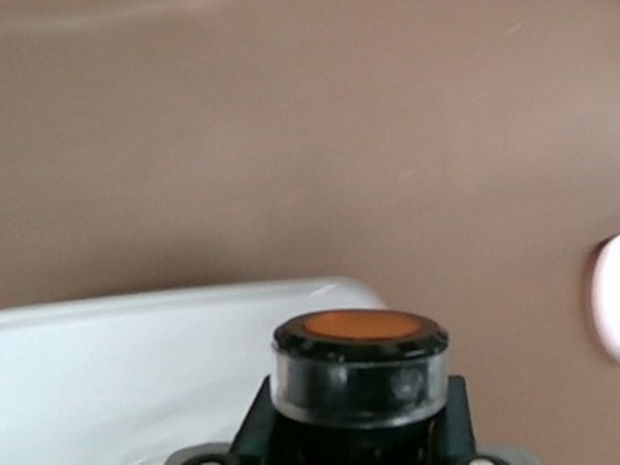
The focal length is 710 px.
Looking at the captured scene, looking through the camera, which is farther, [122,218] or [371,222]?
[371,222]

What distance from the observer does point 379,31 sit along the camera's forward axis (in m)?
0.740

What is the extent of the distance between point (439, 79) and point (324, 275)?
27.3 centimetres

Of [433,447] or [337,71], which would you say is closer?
[433,447]

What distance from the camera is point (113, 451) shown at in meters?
0.417

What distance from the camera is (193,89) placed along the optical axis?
620 mm

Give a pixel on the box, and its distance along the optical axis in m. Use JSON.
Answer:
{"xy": [37, 400], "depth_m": 0.397}

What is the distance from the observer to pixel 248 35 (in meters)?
0.652

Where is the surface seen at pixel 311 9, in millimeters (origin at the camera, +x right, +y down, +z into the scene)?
(2, -222, 693)

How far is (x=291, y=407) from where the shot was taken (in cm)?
13.6

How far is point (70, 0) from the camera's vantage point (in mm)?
565

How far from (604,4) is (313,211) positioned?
0.629 metres

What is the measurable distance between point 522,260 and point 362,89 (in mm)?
302

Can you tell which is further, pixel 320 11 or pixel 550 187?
pixel 550 187

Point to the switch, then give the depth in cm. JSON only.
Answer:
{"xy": [359, 400], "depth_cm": 12.7}

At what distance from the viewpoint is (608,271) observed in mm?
926

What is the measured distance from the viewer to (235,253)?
633 millimetres

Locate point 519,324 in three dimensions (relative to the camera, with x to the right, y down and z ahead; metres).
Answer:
(0.251, 0.110, 0.833)

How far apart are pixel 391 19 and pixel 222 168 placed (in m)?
0.269
